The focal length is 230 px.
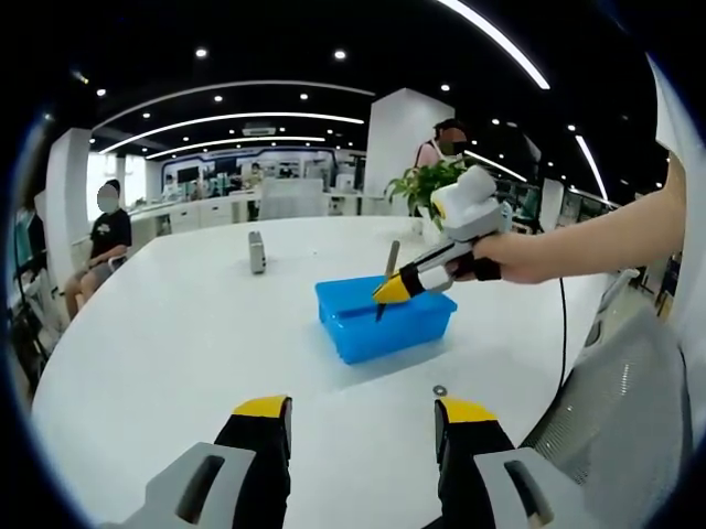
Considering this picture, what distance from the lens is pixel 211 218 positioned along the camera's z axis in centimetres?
200.7

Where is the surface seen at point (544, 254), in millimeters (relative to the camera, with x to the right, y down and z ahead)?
(189, -35, 192)

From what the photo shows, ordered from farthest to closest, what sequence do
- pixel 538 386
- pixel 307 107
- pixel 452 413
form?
pixel 307 107 → pixel 538 386 → pixel 452 413

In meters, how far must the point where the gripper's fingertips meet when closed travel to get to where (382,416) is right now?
0.11

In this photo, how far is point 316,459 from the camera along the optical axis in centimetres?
15.2

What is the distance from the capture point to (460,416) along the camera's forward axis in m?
0.08

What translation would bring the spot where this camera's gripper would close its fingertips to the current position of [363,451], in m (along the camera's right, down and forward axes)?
(-0.005, 0.082, 0.048)

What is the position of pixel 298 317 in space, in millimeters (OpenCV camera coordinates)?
(-101, 47, 337)

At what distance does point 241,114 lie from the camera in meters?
3.05

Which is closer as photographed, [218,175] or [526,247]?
[526,247]

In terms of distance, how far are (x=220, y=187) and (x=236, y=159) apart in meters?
0.72

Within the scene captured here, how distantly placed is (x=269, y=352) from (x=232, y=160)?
5363mm

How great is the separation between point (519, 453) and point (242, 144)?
18.606ft

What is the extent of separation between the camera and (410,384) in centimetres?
24.0

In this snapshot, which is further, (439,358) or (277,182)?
(277,182)

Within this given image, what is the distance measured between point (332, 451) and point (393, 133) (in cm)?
350.5

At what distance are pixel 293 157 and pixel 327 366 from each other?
5203mm

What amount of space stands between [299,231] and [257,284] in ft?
1.46

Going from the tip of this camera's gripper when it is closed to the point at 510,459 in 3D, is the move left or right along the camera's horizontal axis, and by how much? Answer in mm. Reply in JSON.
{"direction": "right", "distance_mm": 41}

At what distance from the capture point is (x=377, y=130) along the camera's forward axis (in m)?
3.06

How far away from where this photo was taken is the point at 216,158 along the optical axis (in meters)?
3.81

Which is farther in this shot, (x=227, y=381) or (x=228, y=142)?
(x=228, y=142)

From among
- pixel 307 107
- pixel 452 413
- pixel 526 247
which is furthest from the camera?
pixel 307 107

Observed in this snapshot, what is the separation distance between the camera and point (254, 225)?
2.935 feet

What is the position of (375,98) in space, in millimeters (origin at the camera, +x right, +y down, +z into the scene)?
(166, -3150, 2948)

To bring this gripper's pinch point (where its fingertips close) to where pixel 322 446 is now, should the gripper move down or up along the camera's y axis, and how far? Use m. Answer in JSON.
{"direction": "down", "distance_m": 0.079}

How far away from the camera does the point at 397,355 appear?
0.28 m
